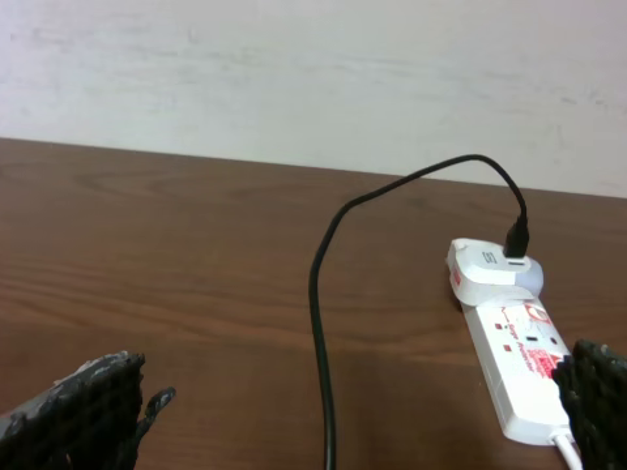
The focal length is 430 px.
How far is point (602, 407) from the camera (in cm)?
7.6
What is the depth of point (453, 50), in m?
0.538
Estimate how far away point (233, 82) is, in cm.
56.7
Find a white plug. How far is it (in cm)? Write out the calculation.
Pixel: (497, 282)
Edge pixels: (484, 242), (555, 444)
Size in pixels = sqrt((555 - 484)**2 + (444 - 242)**2) = 214 px
Physical size ~ 16.0 cm
Depth = focal length * physical size / size in pixels = 430 * 16.0 / 214 = 32.1 cm
